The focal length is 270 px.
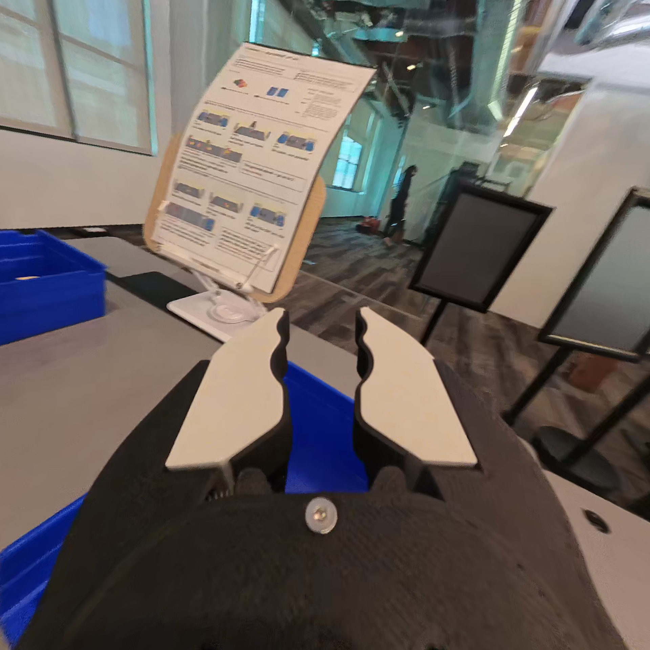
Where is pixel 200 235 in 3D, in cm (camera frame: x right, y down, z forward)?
(-22.9, -16.5, 50.0)

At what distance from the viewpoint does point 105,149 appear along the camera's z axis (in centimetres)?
255.9

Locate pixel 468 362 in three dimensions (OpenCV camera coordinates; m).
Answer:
(1.184, 0.312, 2.251)

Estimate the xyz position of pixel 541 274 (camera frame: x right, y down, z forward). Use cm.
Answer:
(259.2, -60.7, 327.1)

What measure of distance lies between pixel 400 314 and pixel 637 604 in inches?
98.79

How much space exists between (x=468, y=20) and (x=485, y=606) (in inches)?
186.38

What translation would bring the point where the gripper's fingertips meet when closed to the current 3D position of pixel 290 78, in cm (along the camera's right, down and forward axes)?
(-5.9, -43.1, 33.8)

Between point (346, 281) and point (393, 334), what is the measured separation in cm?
323.0

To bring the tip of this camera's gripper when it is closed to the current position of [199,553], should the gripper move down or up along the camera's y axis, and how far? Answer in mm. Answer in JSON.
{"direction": "down", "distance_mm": 44}

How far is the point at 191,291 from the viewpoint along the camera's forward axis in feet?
2.252

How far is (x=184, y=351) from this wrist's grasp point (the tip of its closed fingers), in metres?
0.437

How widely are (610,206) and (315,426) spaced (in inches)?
161.12

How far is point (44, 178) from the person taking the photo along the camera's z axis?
89.48 inches

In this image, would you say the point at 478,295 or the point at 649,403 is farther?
the point at 649,403

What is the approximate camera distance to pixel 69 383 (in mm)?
383

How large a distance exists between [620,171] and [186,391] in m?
4.278

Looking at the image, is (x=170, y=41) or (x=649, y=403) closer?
(x=649, y=403)

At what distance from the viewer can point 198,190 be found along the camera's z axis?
499 mm

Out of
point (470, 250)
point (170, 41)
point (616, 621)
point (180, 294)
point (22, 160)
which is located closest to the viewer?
point (616, 621)

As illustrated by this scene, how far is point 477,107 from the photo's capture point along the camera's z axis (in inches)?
195.94

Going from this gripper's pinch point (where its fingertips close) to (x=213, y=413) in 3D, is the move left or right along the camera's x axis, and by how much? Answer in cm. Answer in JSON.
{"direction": "left", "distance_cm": 2.9}

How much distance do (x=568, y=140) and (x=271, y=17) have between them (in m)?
3.904

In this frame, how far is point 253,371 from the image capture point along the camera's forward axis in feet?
0.291

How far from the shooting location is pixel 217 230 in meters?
0.489

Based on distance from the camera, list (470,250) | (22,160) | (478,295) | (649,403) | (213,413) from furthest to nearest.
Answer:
(649,403), (22,160), (478,295), (470,250), (213,413)

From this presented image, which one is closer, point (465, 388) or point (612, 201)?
point (465, 388)

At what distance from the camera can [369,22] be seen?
3.209 metres
